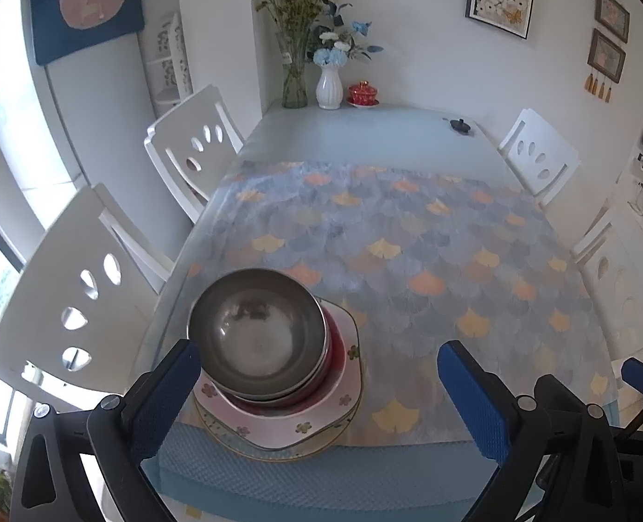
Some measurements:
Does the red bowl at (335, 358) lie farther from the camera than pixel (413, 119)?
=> No
